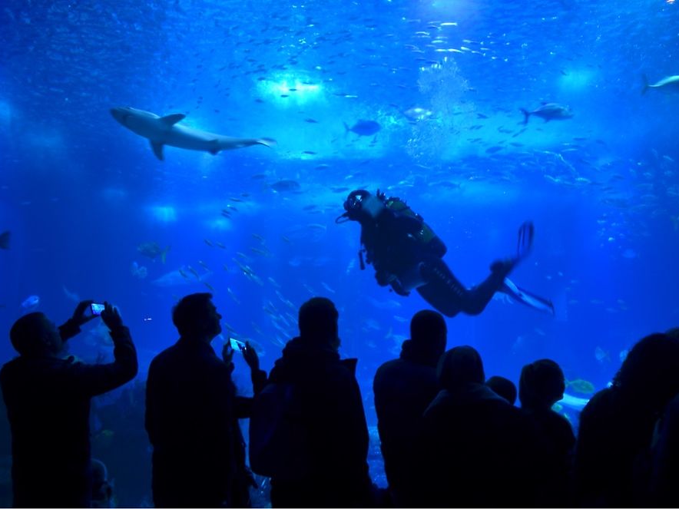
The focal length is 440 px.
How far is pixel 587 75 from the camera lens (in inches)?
600

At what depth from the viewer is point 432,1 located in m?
11.5

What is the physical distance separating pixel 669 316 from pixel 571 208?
2085cm

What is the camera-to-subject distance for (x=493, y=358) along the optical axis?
44767 millimetres

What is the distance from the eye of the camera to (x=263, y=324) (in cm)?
4778

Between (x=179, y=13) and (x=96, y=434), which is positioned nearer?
(x=96, y=434)

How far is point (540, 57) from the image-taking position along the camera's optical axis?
46.0 ft

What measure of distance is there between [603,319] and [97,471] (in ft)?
223

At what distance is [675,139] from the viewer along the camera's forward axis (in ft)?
72.6

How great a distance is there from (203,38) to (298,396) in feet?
42.8

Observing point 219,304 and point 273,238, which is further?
point 219,304

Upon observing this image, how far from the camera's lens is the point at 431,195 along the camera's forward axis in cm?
3199

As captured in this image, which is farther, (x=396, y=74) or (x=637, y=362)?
(x=396, y=74)

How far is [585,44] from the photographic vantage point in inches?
528

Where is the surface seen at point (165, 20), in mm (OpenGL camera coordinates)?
(-4757, 6420, -12260)

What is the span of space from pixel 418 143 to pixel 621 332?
44343 mm

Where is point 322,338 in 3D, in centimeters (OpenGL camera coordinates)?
(-10, -54, -283)

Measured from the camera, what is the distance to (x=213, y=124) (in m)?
18.4

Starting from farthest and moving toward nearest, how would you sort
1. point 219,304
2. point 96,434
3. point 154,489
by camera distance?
1. point 219,304
2. point 96,434
3. point 154,489

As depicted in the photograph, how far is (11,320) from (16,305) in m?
5.37

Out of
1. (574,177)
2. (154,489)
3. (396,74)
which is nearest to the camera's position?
(154,489)

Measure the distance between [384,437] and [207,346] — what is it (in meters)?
1.38

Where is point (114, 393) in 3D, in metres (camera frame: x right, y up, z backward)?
(-5.56, -3.44, -11.10)
